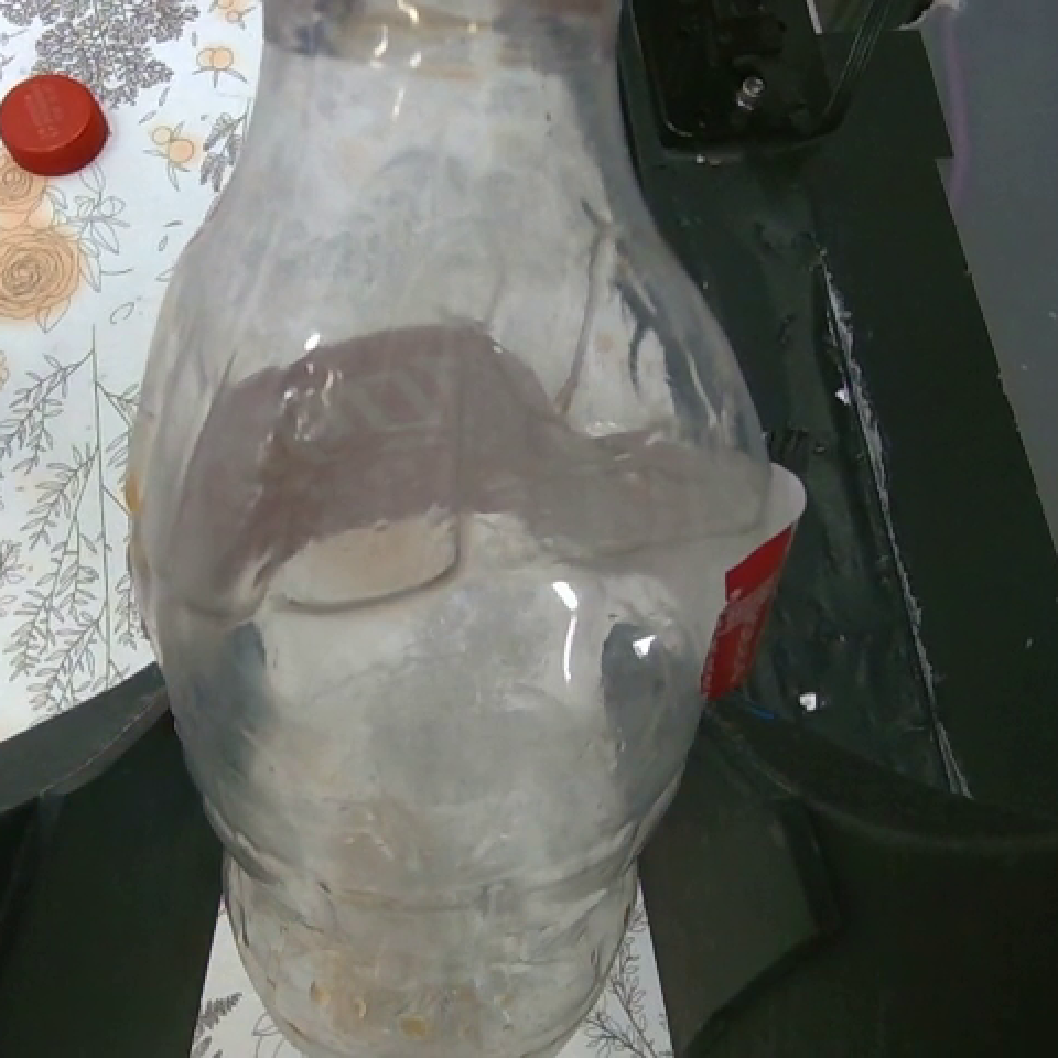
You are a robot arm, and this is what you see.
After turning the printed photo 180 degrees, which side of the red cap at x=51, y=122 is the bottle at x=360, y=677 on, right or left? left
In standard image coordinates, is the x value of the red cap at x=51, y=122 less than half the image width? yes
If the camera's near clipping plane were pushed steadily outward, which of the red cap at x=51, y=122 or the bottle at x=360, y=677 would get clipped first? the bottle
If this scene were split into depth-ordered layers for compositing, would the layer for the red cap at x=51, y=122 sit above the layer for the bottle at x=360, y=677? no
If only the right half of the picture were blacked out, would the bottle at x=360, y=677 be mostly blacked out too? no
